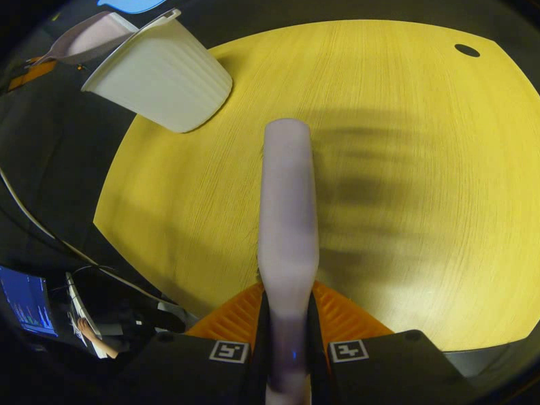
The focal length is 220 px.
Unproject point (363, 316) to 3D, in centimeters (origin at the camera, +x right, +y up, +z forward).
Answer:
(4.7, -6.7, 8.9)

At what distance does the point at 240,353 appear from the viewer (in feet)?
0.21

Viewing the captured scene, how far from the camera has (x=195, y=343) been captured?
2.62 inches

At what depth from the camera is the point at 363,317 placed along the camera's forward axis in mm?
89

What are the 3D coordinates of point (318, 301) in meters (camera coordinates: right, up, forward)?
(0.027, -0.064, 0.110)

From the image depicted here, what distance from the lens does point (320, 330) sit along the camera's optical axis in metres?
0.08

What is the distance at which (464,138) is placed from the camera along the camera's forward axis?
16.4cm

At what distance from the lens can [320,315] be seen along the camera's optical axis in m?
0.10

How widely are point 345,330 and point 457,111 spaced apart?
0.945 feet

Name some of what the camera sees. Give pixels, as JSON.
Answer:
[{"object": "cable", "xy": [30, 216]}, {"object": "lit screen", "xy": [26, 301]}, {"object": "bin", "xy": [159, 82]}, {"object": "broom", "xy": [287, 208]}, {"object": "desktop", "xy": [425, 153]}]

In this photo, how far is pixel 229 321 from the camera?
0.09m

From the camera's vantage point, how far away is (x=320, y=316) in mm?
95

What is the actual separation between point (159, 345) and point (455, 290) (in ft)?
0.81
